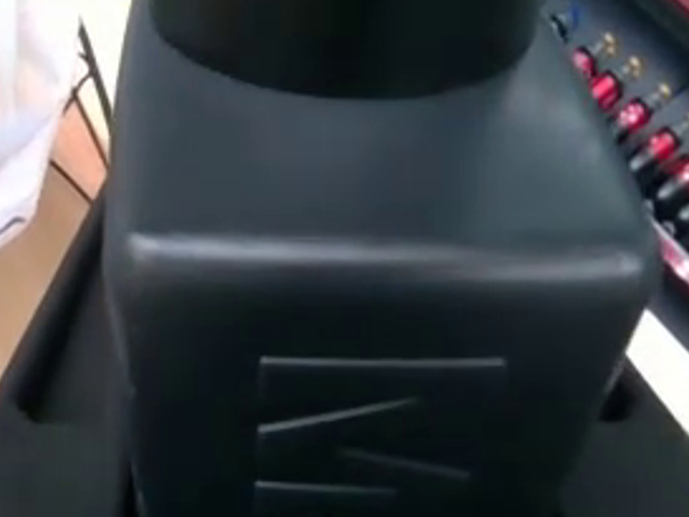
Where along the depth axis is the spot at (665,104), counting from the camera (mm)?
About 2200 mm

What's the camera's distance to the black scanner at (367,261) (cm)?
About 5.1 cm

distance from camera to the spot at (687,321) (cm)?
About 205.6 cm

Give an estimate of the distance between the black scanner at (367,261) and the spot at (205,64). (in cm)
About 2.2 cm

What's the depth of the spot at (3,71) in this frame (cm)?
About 23.0 cm

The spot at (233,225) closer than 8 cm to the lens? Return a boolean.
True

